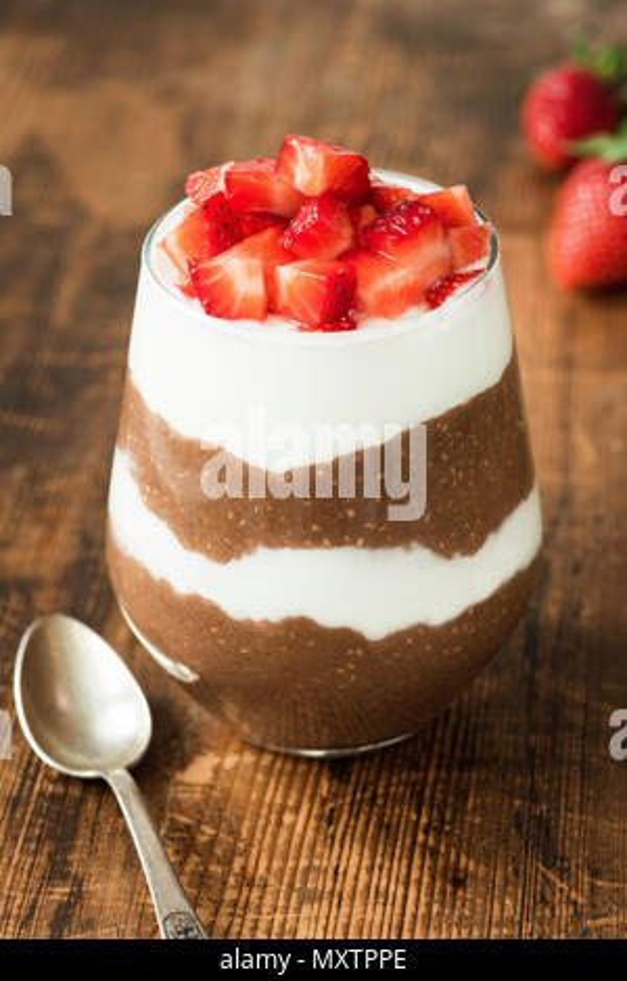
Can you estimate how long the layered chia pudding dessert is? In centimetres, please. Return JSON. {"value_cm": 11.1}
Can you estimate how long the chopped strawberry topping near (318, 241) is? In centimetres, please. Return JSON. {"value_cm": 5.7}
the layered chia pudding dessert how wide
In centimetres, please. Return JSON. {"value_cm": 7.5}
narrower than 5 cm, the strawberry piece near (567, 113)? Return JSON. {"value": true}
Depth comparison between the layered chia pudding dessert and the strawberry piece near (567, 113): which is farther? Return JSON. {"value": "strawberry piece"}
